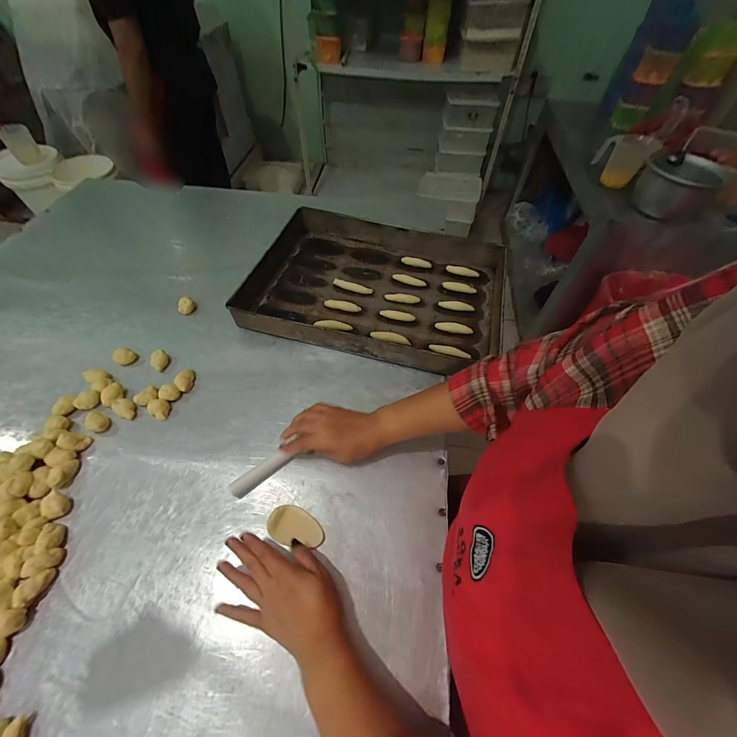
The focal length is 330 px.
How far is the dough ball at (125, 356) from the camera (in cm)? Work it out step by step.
Edge pixels: (112, 356), (138, 356)
Physical span ≈ 4.8 cm
Apparent span = 138 - 112 = 26 px
Depth = focal length · physical span / apparent span = 330 · 4.8 / 26 = 60.9 cm
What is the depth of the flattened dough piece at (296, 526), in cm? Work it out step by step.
Edge pixels: (266, 529), (323, 529)
Physical span ≈ 7.8 cm
Apparent span = 323 - 266 = 57 px
Depth = focal length · physical span / apparent span = 330 · 7.8 / 57 = 45.2 cm
